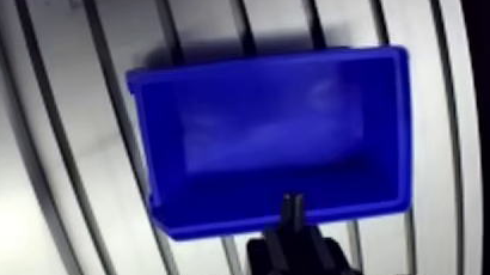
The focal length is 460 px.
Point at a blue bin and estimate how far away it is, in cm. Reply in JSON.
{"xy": [265, 127], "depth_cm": 32.7}
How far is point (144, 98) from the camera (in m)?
0.285
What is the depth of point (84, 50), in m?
0.308
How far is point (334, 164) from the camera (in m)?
0.335
